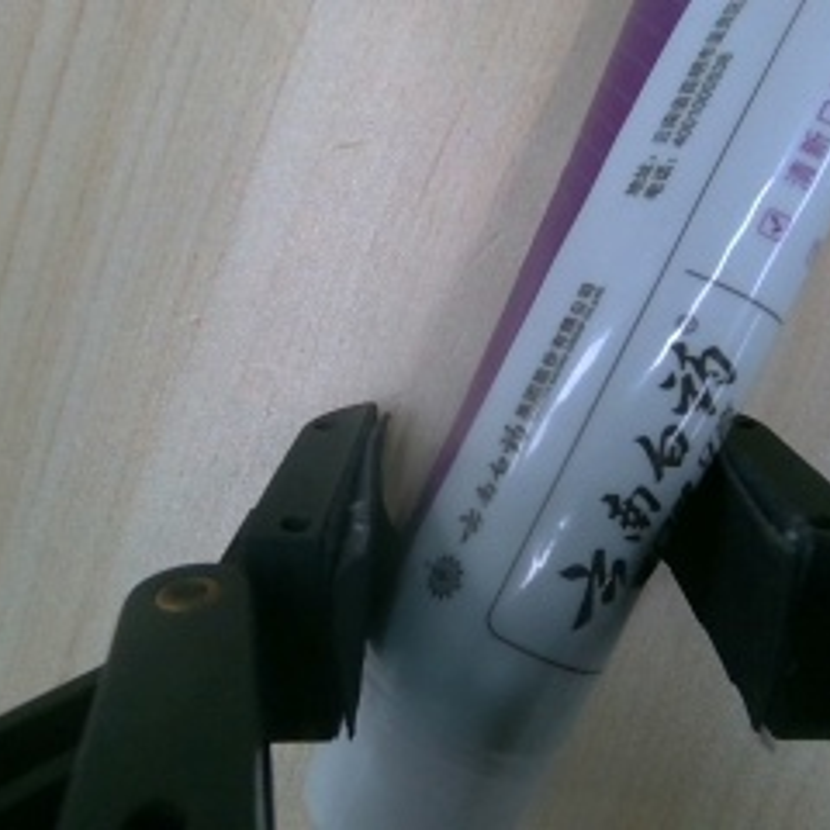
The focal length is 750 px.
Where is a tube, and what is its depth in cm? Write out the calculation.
Position in the image: (748, 91)
Endpoints: (491, 344), (714, 455)
Size in pixels = √((714 − 491)² + (455 − 344)²) = 249 px
Actual size ≈ 2.7 cm
Depth = focal length × actual size / size in pixels = 750 × 2.7 / 249 = 8.1 cm
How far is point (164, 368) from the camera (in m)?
0.11
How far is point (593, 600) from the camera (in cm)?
7.8
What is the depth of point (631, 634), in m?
0.12
